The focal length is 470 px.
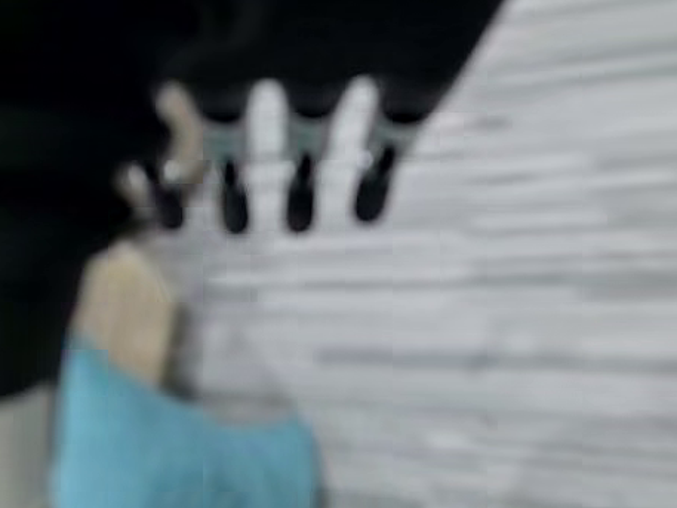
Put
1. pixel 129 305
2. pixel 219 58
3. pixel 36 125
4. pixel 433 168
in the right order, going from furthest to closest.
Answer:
1. pixel 433 168
2. pixel 129 305
3. pixel 219 58
4. pixel 36 125

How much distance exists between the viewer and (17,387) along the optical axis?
0.205 ft

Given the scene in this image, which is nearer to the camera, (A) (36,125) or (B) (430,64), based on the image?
(A) (36,125)

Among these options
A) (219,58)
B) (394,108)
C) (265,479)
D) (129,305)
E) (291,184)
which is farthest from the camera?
(129,305)

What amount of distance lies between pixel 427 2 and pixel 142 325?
657 millimetres

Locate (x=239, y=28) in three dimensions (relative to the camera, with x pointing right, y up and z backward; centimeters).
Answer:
(-1.4, 3.2, -6.9)

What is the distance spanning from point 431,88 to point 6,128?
69 mm

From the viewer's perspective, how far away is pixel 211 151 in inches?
5.24

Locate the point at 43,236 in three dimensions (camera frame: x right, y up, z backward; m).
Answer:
(-0.038, 0.002, -0.057)

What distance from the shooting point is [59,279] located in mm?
61

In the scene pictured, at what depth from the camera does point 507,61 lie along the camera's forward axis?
0.907 meters

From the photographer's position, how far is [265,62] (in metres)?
0.079

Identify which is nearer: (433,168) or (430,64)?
(430,64)

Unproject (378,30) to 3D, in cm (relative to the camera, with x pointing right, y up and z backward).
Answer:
(0.6, 3.3, -7.5)

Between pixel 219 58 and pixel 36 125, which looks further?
pixel 219 58

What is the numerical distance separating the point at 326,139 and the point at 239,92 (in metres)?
0.042

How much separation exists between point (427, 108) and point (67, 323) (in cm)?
7.8

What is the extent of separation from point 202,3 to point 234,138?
70 mm

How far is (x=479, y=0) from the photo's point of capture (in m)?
0.073

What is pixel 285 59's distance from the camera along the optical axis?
79 millimetres

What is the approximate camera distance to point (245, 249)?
2.694 ft

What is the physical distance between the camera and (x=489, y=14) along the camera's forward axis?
0.076m
